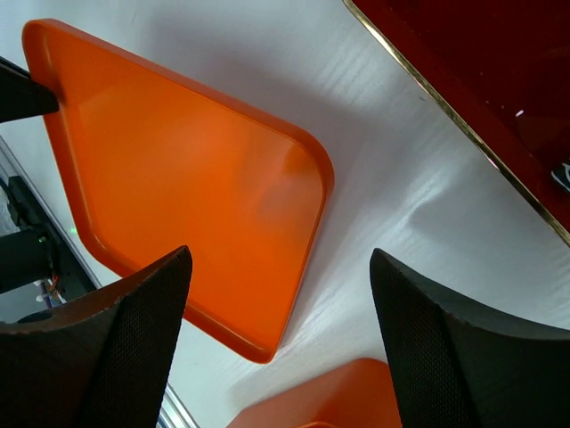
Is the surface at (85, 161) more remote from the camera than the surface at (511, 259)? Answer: yes
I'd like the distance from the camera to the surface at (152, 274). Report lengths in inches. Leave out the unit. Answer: 4.3
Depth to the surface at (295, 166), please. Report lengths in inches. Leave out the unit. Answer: 6.5
